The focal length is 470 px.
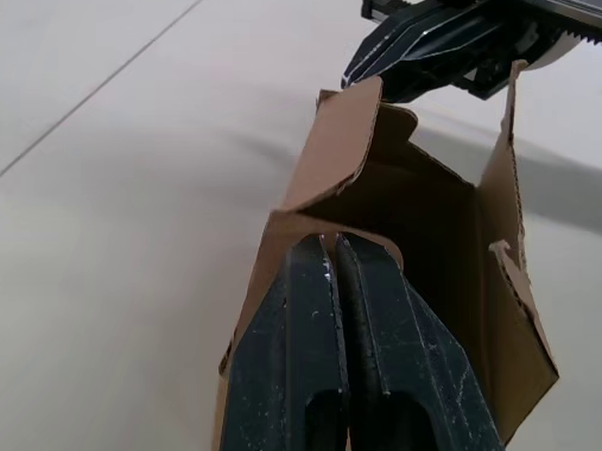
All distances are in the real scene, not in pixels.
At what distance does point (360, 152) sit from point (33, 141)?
22.9 centimetres

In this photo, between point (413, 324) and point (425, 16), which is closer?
point (413, 324)

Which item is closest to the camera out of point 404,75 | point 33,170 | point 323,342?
point 323,342

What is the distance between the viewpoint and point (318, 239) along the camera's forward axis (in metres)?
0.09

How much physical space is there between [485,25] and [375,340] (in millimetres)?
151

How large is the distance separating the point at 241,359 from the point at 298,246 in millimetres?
28

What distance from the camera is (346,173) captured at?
10.3 centimetres

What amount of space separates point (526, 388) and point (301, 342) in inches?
1.92

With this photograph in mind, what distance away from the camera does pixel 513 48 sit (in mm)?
187

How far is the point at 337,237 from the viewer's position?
0.09m

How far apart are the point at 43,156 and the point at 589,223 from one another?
334mm

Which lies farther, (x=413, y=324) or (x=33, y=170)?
(x=33, y=170)

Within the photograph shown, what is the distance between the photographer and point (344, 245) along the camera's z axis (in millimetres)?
86

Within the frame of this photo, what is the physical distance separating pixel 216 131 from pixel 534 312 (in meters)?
0.24

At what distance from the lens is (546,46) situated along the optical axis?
0.19 meters

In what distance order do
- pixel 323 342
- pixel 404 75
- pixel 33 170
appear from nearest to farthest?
pixel 323 342 → pixel 404 75 → pixel 33 170

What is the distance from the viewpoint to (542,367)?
8.2 cm

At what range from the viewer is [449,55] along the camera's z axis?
166mm

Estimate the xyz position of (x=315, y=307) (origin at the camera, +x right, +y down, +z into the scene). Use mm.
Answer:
(2, 12, 68)

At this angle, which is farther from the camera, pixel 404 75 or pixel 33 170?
pixel 33 170

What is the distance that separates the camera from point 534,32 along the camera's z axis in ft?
0.61

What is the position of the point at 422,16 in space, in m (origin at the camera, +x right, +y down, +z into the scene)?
(0.043, -0.075, 0.166)

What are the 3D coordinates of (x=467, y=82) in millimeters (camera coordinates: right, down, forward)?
(69, -59, 193)
